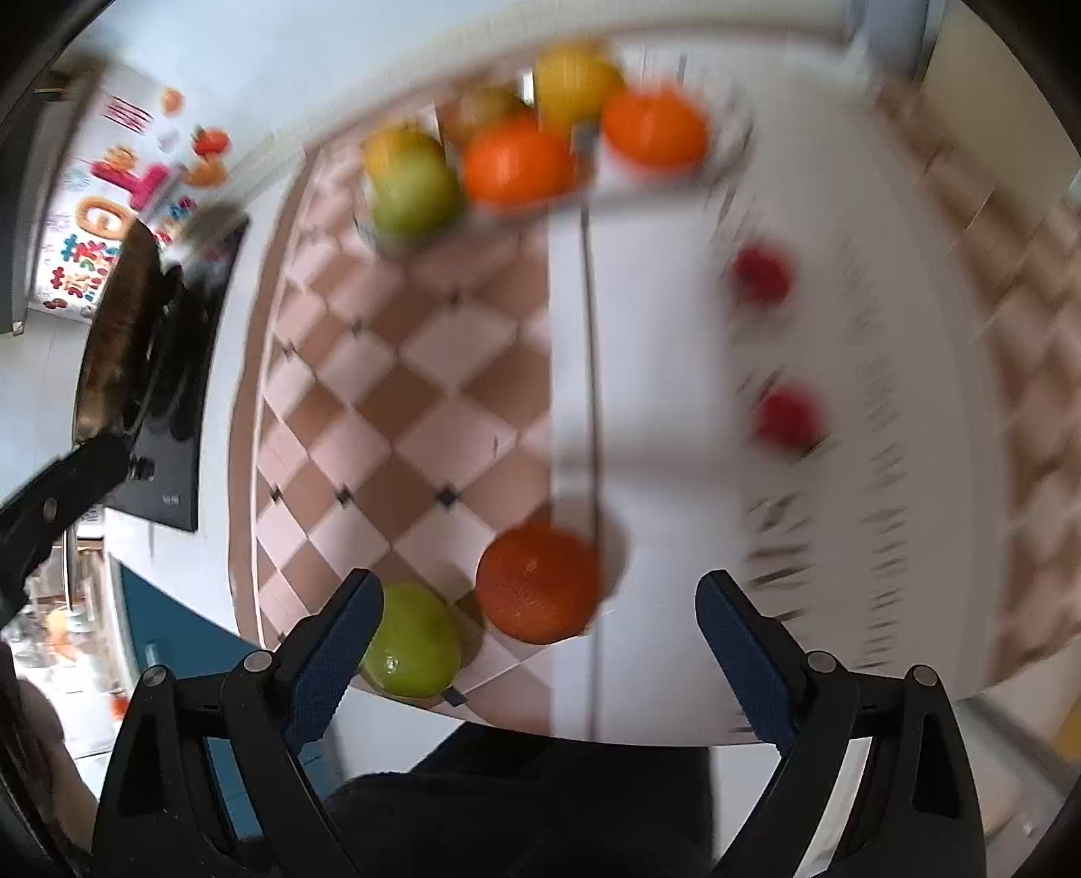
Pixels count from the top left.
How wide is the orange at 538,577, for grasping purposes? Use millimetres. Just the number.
52

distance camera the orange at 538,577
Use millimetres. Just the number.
155

